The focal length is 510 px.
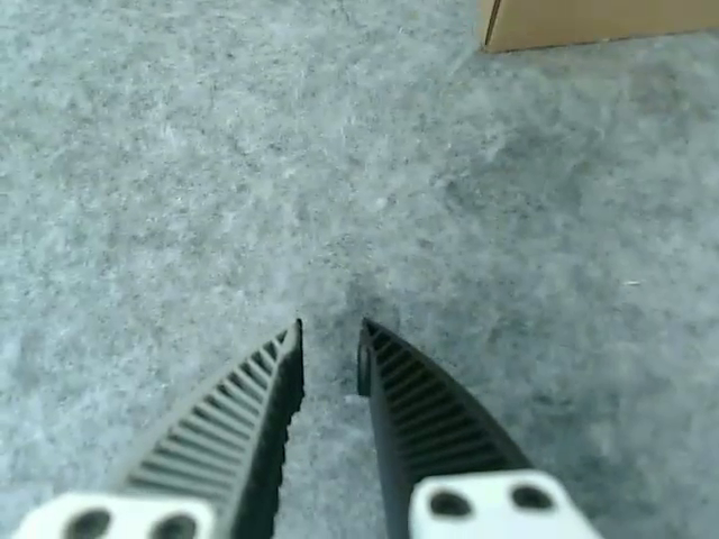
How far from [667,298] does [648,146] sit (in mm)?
52

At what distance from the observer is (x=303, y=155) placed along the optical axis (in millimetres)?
180

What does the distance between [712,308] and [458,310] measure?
0.076m

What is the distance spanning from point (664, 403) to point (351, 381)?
0.092 metres

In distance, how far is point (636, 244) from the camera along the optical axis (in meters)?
0.162

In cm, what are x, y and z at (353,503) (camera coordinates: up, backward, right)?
(-6.7, -14.8, -0.1)

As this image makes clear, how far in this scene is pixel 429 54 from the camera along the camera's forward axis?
187 millimetres

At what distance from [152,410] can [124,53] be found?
0.452ft

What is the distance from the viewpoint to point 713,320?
153 mm

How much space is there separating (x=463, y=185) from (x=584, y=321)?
2.29 inches

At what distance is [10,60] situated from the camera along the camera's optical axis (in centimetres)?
20.3

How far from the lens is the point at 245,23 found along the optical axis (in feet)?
0.652

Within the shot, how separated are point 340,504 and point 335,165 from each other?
0.110m

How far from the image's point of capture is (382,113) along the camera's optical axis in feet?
0.597

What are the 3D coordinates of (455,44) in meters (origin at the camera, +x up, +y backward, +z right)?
(0.084, -0.187, 0.036)

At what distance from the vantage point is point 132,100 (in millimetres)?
192

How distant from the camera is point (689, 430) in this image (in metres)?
0.146

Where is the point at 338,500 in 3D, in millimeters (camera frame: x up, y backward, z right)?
(-66, -149, -6)
